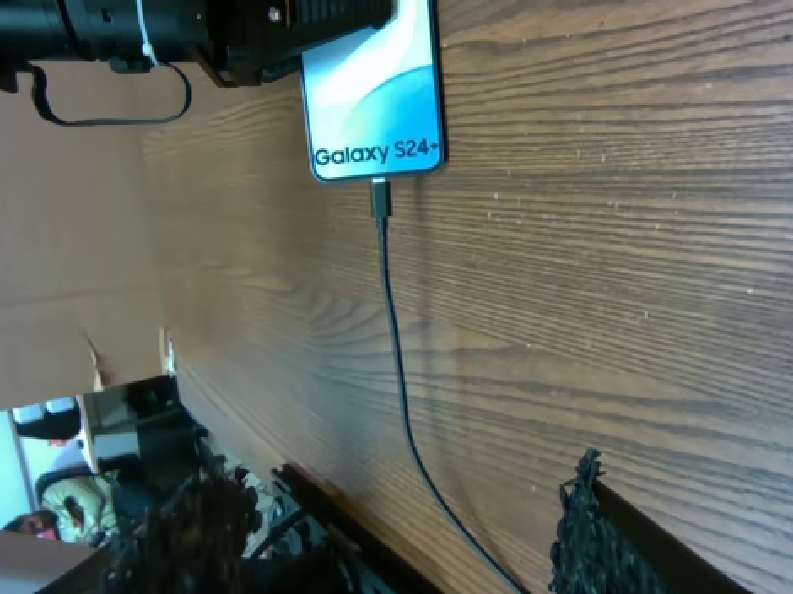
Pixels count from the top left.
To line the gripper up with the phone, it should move 0.024 metres left and 0.059 metres up.
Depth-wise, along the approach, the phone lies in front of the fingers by 0.273 metres.
